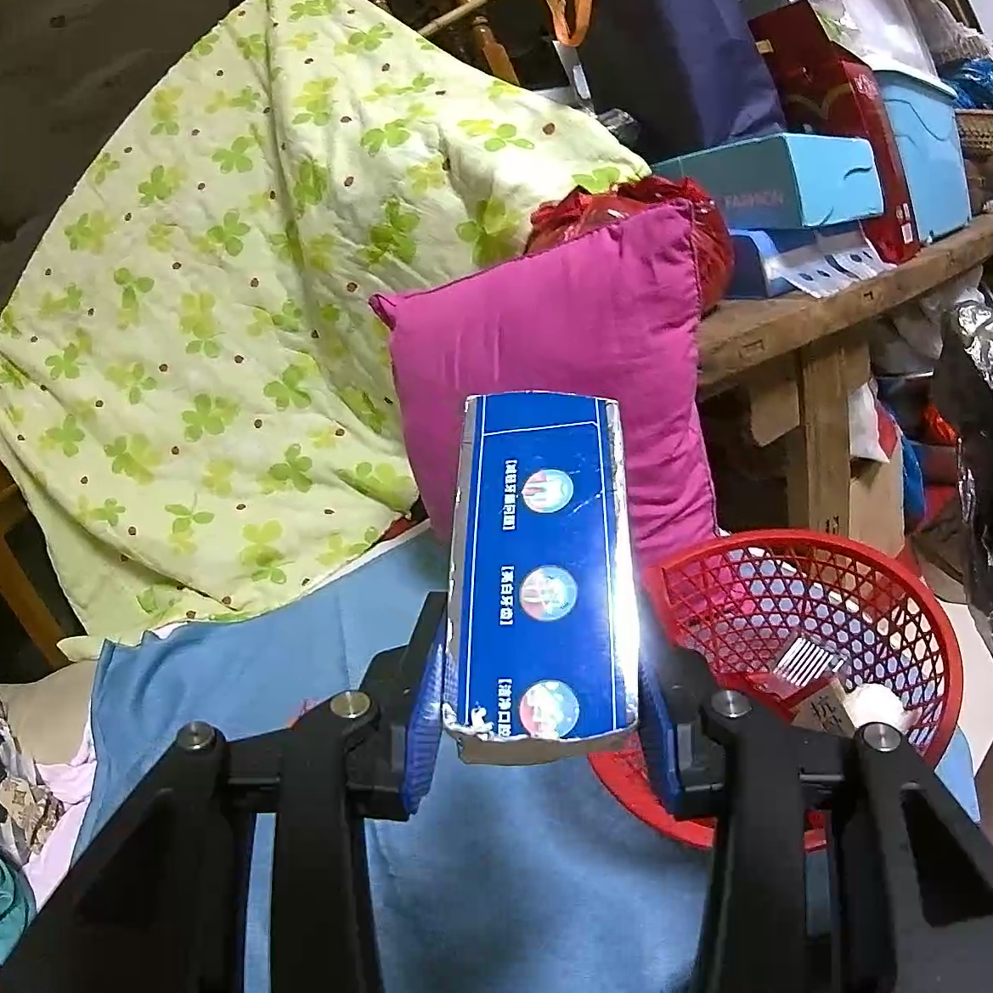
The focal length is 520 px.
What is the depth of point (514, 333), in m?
0.42
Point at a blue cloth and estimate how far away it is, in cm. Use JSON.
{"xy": [478, 883], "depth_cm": 29.6}
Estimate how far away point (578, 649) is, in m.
0.10
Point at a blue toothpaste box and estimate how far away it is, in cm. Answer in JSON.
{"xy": [539, 668], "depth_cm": 9.5}
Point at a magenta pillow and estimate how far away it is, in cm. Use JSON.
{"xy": [600, 312], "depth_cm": 36.3}
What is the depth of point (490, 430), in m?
0.13
